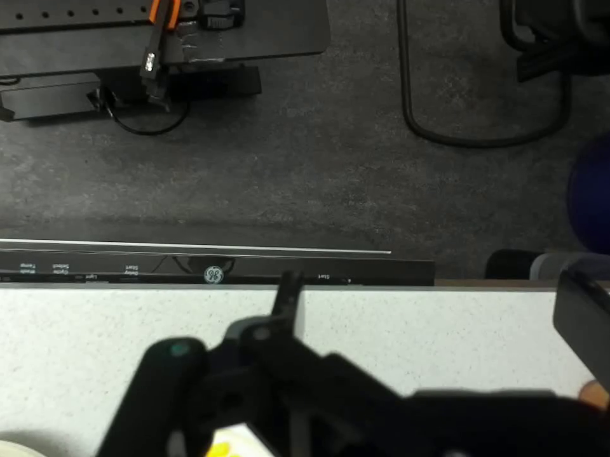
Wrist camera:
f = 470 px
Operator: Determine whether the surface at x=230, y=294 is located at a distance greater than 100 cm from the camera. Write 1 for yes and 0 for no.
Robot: 0
